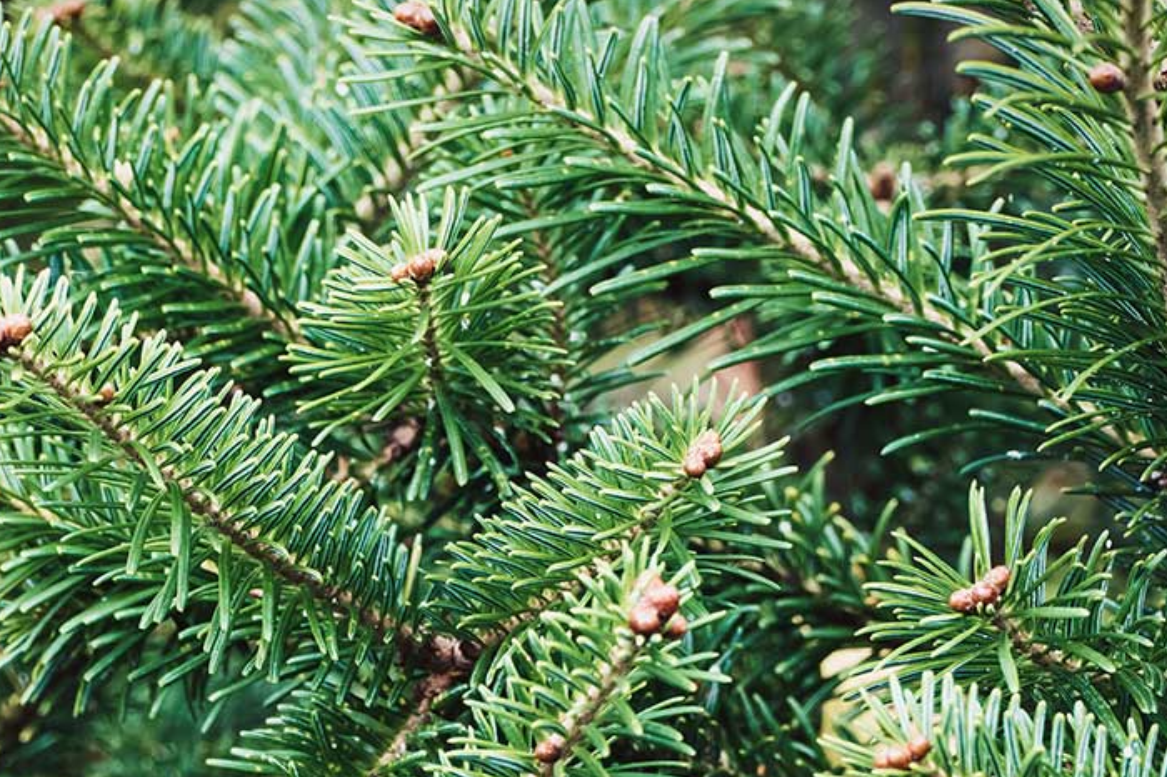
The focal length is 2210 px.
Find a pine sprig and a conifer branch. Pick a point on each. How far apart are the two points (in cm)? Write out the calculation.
Pine sprig: pixel (190, 479), depth ≈ 44.4 cm
Conifer branch: pixel (744, 210), depth ≈ 48.8 cm
Difference in the image plane ≈ 13.2 cm
Depth difference = 48.8 - 44.4 = 4.4 cm
Distance = √(difference in the image plane² + depth difference²) = √(13.2² + 4.4²) = 13.9 cm
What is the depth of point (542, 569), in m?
0.449
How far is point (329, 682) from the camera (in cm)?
47.3
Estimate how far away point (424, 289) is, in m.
0.446
